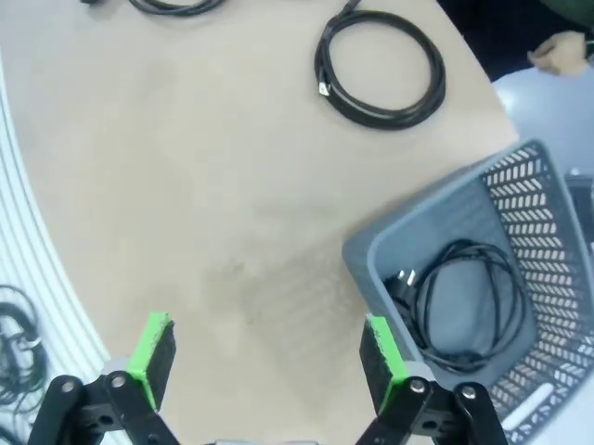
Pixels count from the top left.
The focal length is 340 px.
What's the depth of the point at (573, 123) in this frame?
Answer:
About 53.8 in from the camera.
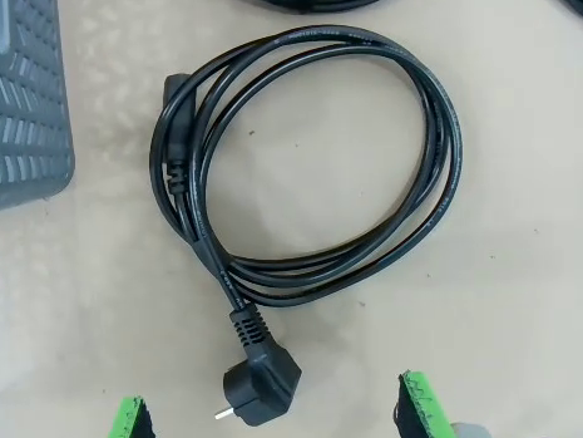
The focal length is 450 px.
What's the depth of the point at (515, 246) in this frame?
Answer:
About 10.5 in from the camera.
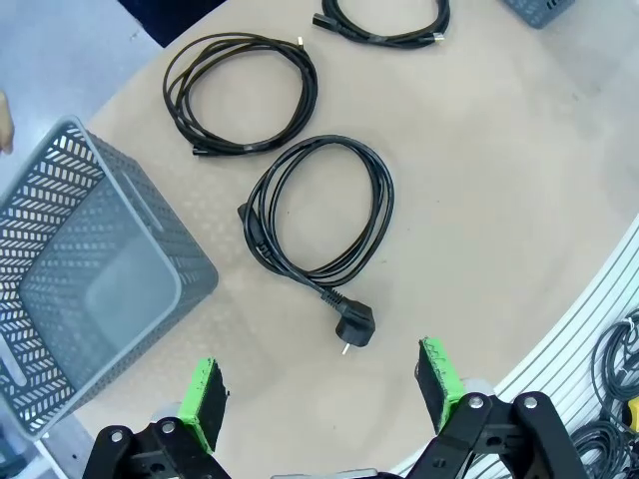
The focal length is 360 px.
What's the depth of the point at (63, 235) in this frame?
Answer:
About 15.6 in from the camera.
